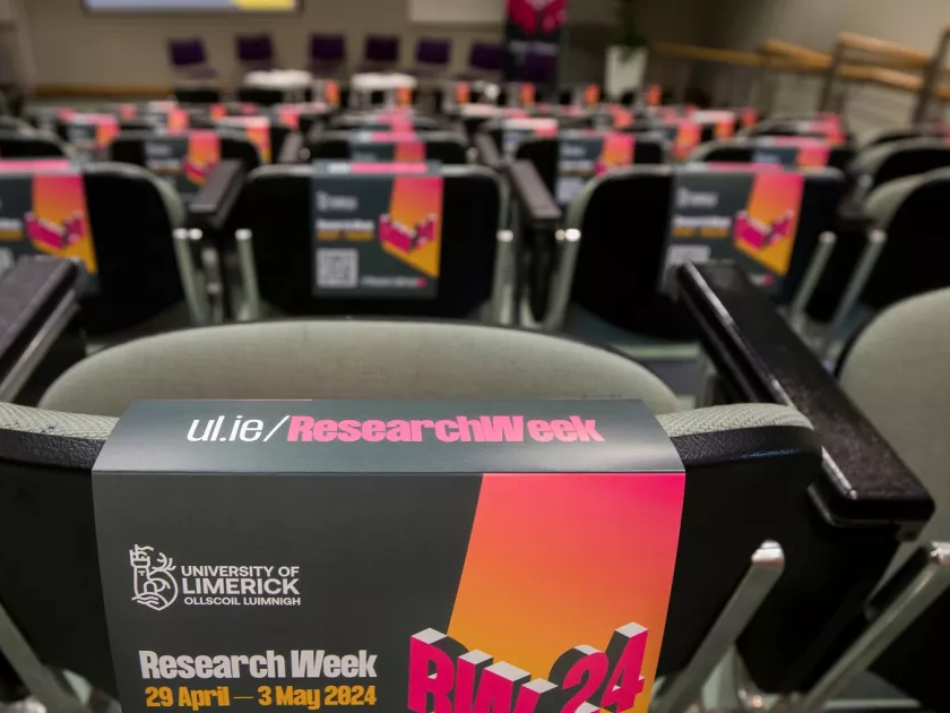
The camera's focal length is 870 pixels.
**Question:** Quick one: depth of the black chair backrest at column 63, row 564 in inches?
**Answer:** 17.0 inches

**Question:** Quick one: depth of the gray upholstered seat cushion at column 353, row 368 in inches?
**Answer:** 24.2 inches

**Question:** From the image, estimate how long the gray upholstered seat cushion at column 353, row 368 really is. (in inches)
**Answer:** 16.7 inches

